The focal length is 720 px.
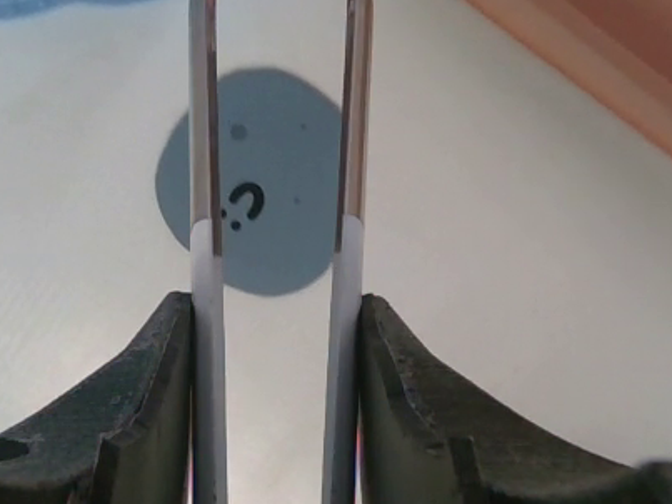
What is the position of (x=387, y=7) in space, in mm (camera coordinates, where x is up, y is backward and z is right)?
(96, -280, 20)

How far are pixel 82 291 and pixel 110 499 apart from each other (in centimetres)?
25.0

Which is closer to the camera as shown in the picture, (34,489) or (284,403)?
(34,489)

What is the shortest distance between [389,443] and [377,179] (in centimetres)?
19.5

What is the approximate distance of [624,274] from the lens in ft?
0.94

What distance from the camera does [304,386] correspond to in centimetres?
30.1

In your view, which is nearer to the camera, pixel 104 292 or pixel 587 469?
pixel 587 469

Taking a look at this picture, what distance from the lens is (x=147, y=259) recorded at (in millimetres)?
298

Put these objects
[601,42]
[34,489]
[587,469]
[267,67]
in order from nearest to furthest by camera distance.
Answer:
1. [34,489]
2. [587,469]
3. [601,42]
4. [267,67]

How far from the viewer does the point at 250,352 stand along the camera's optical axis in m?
0.30

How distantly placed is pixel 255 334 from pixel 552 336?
11.9 centimetres

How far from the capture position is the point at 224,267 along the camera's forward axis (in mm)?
297

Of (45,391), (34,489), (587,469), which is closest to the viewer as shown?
(34,489)

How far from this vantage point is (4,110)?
29.3 cm

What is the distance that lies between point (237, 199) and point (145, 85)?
60mm

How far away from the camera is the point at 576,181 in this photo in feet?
0.93

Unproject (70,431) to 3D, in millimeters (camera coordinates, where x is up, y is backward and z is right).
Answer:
(-20, -79, -30)

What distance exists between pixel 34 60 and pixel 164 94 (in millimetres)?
58

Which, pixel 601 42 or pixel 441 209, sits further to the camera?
pixel 441 209

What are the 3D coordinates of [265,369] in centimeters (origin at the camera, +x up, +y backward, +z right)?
(-4.9, -30.1, -3.0)

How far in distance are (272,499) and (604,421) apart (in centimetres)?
13.9

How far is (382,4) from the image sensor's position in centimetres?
28.0

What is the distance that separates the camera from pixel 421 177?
0.942 feet
